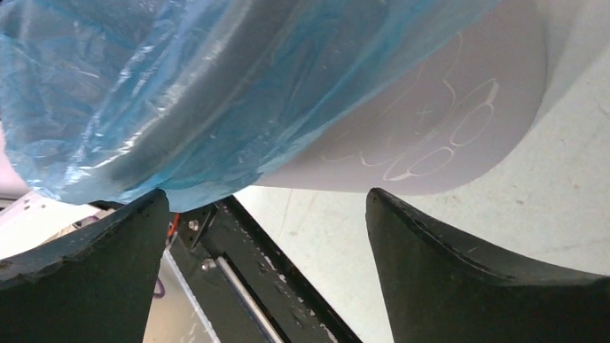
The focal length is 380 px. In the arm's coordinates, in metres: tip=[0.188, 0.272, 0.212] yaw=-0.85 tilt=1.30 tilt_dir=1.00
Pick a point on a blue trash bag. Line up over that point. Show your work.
Blue trash bag: at (192, 48)
Spot straight below the gripper: (459, 227)
Offset right in the image: about 0.036 m, ignoring height (the point only appears left of the landing spot because of the viewpoint)
Offset up in the image: about 0.024 m
Image right, in the arm's axes = (cos(yaw), sin(yaw)) = (cos(-0.85), sin(-0.85)) = (0.660, -0.751)
Image up, in the arm's axes = (-sin(yaw), cos(yaw)) = (0.751, 0.660)
Move = offset right * image right + offset up * image up = 0.036 * (0.660, -0.751) + 0.024 * (0.751, 0.660) = (0.042, -0.011) m
New position = tip + move = (0.188, 0.272) + (0.042, -0.011) = (0.230, 0.261) m
Length of the move = sqrt(0.042^2 + (-0.011)^2) = 0.043 m
Lined up already (within 0.02 m)? 0.043 >= 0.02, so no
